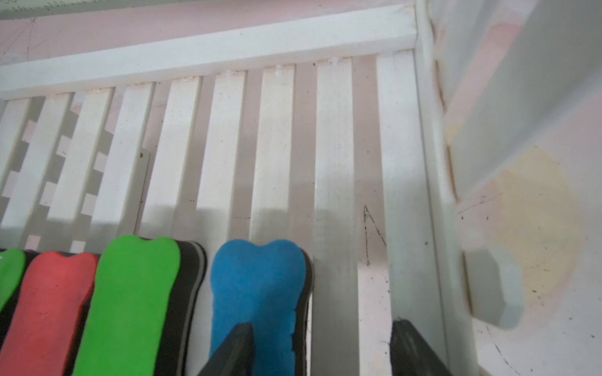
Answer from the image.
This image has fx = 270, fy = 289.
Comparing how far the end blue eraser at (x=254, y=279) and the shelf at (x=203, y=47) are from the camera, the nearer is the end blue eraser.
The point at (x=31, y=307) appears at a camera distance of 5.0 inches.
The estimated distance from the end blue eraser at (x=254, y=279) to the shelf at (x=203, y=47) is 5.1 inches.
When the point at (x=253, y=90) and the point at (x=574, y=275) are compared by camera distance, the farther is the point at (x=574, y=275).
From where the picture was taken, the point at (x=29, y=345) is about 4.8 inches away.
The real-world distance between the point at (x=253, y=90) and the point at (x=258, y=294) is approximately 4.2 inches.
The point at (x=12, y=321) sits 5.0 inches from the camera.
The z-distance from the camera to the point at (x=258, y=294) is 3.9 inches.
